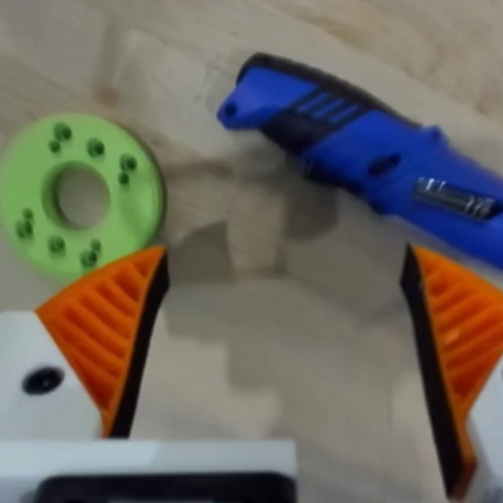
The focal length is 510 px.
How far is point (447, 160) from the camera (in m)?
0.258
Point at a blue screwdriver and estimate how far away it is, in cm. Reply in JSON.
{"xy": [394, 158], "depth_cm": 25.5}
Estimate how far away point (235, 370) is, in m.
0.306
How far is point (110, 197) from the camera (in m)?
0.273
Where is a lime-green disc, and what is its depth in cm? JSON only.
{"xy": [80, 190], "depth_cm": 28.6}
